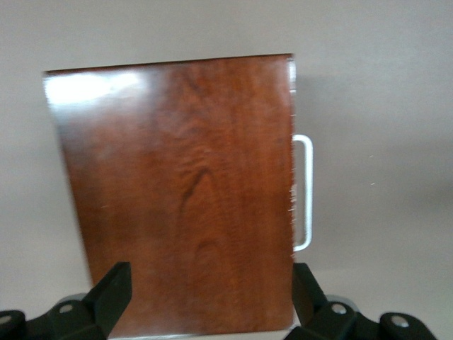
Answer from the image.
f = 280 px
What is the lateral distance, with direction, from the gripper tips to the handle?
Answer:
6.3 inches to the right
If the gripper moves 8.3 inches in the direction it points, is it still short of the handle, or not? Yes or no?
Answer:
Yes
